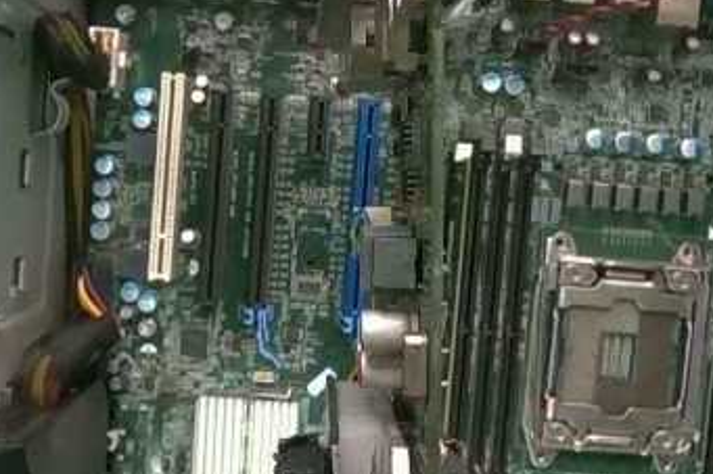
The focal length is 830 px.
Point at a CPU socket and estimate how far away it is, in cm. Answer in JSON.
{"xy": [619, 324], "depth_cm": 35.4}
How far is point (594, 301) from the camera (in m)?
0.351
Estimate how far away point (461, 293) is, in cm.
35.1
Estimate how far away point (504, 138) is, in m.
0.337
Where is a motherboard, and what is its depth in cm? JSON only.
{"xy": [642, 184], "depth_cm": 35.3}
